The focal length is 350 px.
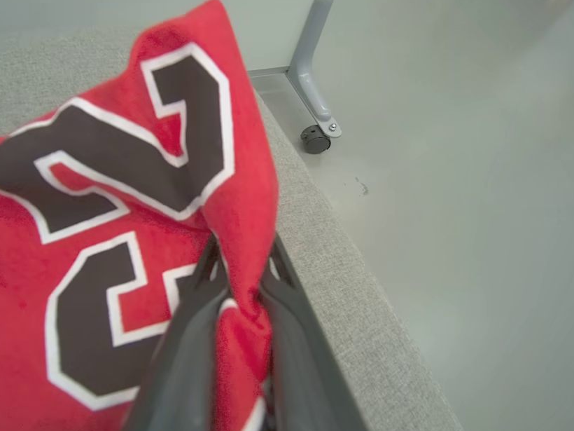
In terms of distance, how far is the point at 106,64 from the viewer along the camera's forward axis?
0.242 meters

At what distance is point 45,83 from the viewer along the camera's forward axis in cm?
20.9

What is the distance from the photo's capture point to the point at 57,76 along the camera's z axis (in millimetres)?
216

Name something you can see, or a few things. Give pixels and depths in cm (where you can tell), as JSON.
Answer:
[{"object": "castered stand leg", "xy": [308, 56]}, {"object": "pale floor", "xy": [517, 237]}, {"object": "grey table", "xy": [342, 267], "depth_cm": 18.7}]

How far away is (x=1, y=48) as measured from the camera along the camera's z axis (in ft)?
0.707

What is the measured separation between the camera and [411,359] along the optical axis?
0.572 ft

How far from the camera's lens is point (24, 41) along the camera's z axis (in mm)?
228

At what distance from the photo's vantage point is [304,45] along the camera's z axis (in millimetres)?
761

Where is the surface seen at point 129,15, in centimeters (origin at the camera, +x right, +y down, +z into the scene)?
(-24.3, -31.5, 50.1)

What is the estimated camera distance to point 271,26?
0.665 m

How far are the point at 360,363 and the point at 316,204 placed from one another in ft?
0.274

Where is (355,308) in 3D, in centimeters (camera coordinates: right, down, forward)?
(3.3, 4.5, 17.8)

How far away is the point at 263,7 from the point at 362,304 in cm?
62.6
